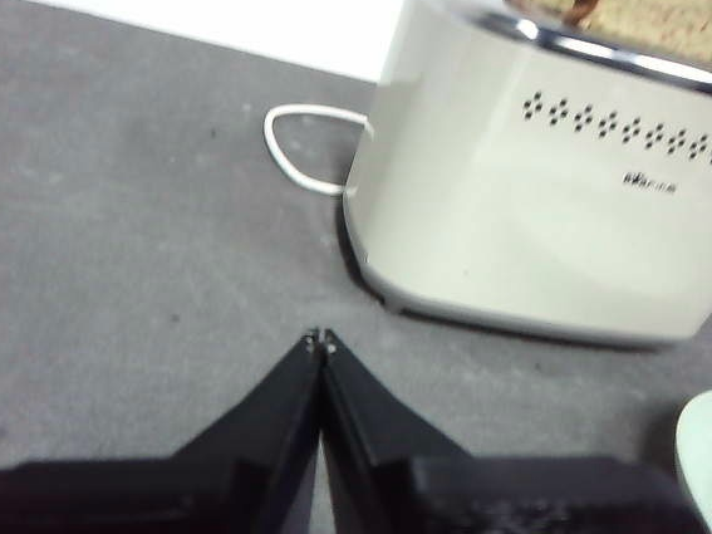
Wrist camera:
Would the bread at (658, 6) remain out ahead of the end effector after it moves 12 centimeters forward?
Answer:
Yes
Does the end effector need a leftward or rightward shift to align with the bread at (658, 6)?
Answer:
right
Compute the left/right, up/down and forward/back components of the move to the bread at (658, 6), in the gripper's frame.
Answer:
Right 16.8 centimeters, then up 7.8 centimeters, then forward 19.0 centimeters
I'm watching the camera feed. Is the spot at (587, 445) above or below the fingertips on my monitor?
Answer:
Below
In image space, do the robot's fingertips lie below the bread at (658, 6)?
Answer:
Yes
